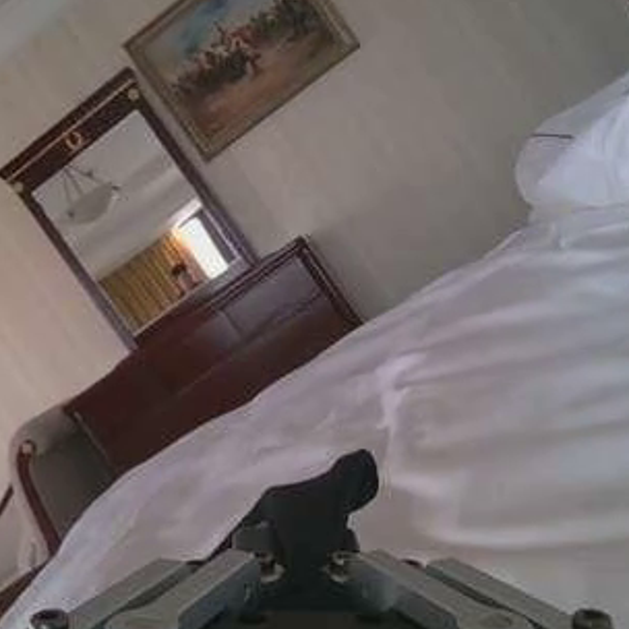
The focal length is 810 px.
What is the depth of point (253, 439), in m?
1.065
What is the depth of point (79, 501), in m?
3.232
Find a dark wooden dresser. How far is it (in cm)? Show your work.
Pixel: (249, 330)
Edge pixels: (89, 438), (329, 275)
Size in pixels = √((329 - 89)² + (438 - 275)²) = 290 px
Physical size ≈ 115.0 cm
Depth = focal length × physical size / size in pixels = 810 × 115.0 / 290 = 321.2 cm
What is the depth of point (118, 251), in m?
3.560
